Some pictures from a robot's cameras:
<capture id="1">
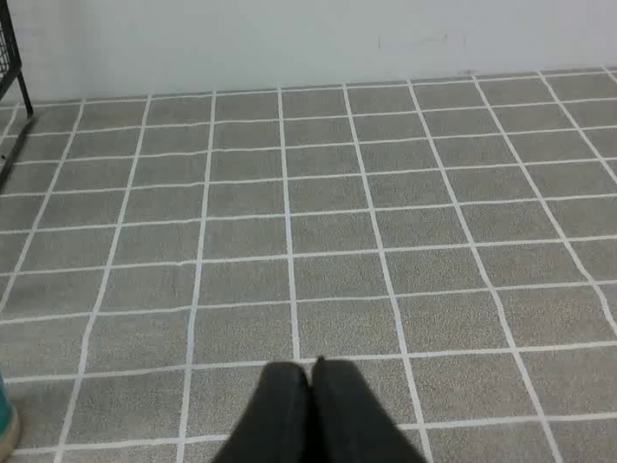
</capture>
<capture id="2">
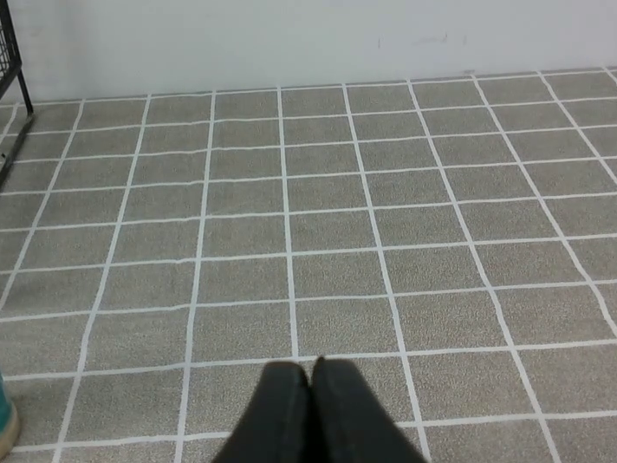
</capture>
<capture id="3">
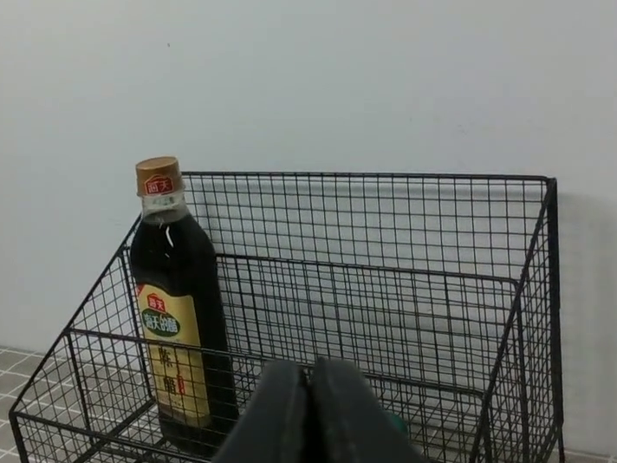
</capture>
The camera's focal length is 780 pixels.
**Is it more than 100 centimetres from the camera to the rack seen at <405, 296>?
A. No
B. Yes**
A.

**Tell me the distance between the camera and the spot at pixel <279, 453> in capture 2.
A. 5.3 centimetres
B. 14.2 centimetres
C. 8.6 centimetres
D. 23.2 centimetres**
C.

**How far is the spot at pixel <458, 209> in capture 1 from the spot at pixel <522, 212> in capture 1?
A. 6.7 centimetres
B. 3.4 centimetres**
B.

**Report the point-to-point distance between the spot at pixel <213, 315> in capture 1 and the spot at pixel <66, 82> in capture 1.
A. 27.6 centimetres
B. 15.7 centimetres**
A.

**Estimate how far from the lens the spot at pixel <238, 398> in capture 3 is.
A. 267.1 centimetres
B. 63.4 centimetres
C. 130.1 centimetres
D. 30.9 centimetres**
B.

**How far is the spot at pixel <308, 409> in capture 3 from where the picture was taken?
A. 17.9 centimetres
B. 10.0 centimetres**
B.

